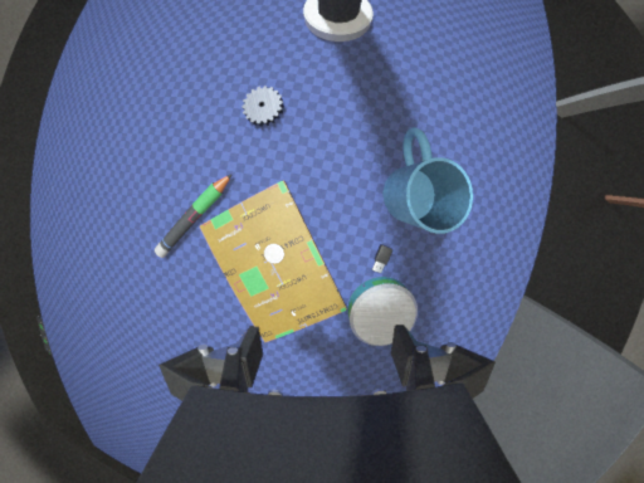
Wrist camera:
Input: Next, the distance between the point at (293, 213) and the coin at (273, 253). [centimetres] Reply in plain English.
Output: I'd say 5.2 cm.
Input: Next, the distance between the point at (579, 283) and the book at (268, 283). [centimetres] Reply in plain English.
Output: I'd say 234.7 cm.
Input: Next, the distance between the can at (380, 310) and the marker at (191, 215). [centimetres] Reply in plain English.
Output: I'd say 25.3 cm.
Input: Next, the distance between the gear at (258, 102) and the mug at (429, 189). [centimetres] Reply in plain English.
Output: I'd say 23.0 cm.
